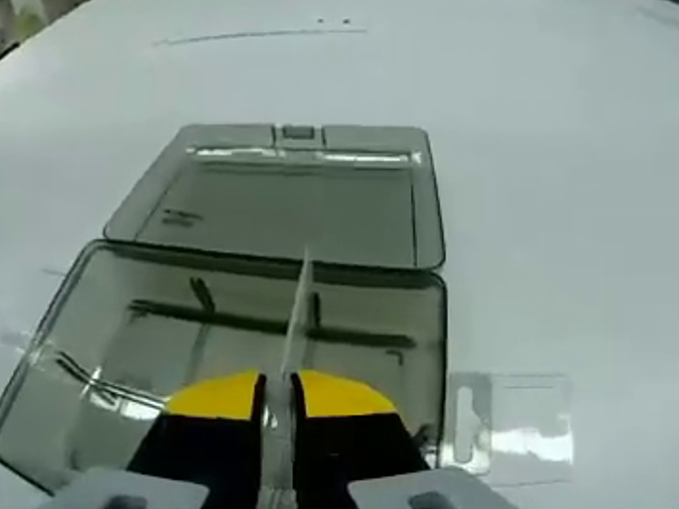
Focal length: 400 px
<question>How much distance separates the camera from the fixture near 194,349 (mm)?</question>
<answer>186 mm</answer>
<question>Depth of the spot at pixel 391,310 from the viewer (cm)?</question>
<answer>17.5 cm</answer>
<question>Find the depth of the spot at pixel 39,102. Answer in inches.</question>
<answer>15.0 in</answer>
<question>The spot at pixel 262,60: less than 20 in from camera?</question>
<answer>Yes</answer>
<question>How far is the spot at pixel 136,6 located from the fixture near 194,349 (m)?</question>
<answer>0.791 m</answer>
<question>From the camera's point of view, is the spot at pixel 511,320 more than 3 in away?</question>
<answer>Yes</answer>
